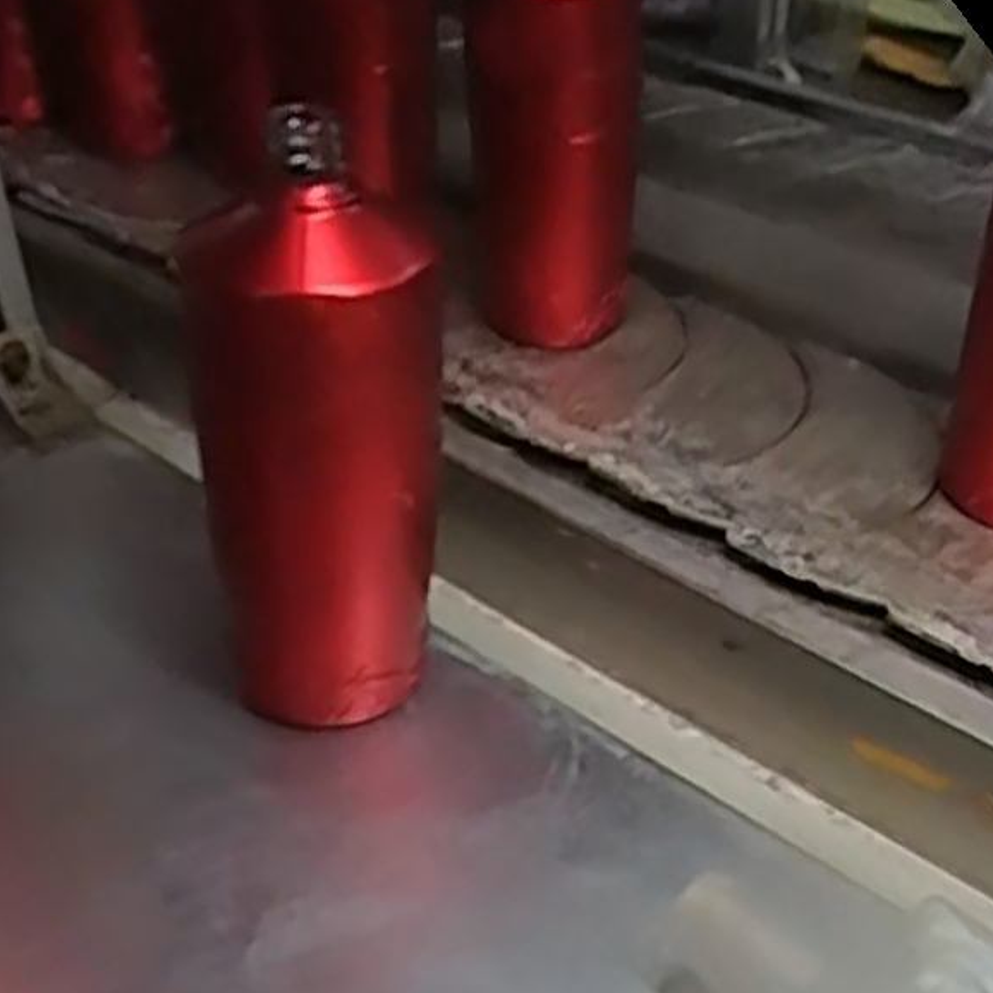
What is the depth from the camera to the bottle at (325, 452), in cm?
46.3
